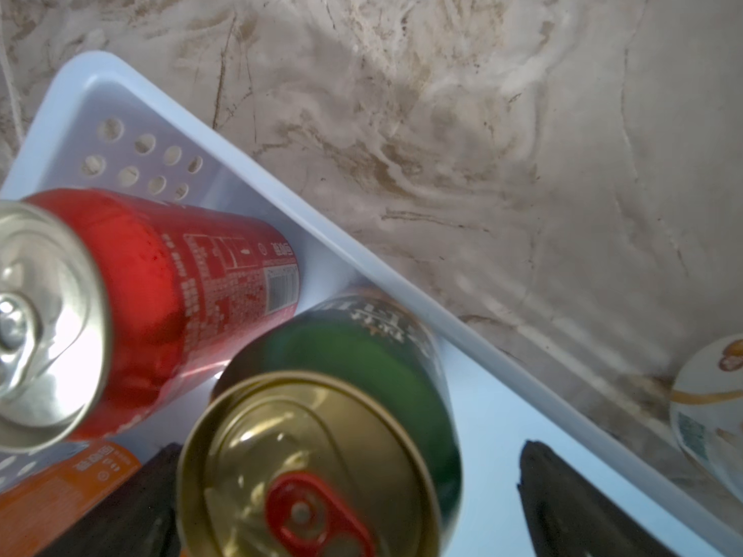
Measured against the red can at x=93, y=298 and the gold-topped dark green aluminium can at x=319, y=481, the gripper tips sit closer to the gold-topped dark green aluminium can.
